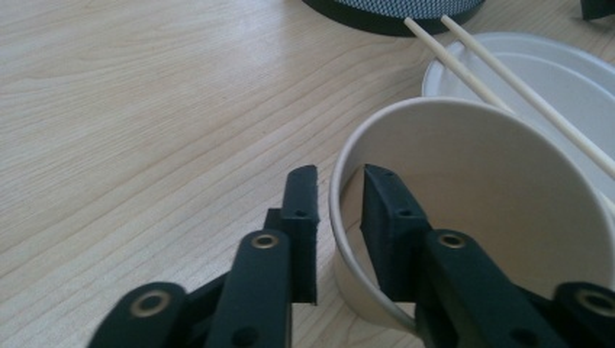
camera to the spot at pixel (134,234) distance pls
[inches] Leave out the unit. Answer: 6.1
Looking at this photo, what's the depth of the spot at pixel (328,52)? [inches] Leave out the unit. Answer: 9.1
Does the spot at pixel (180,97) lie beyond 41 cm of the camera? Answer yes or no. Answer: no
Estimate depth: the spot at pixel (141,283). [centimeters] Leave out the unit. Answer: 14.4
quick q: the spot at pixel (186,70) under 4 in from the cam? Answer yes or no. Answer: no
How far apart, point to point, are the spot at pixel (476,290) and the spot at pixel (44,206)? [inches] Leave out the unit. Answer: 7.6
